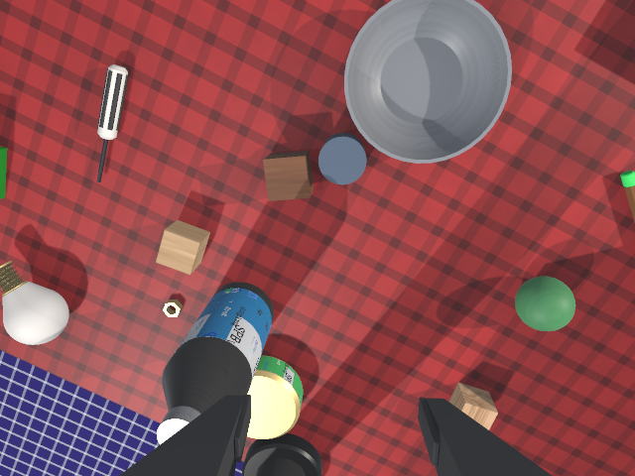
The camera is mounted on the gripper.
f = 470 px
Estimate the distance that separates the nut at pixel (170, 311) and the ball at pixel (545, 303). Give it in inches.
14.2 in
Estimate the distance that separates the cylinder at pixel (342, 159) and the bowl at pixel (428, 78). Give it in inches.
4.0 in
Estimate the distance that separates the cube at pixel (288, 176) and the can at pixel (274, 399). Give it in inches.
9.0 in
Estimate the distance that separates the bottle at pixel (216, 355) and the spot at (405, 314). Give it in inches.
8.0 in
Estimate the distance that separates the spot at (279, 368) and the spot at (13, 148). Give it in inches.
13.2 in
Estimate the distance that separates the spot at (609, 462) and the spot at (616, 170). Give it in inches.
12.7 in
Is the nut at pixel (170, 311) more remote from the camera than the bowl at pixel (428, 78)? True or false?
True
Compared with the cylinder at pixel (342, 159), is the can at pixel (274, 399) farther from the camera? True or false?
True
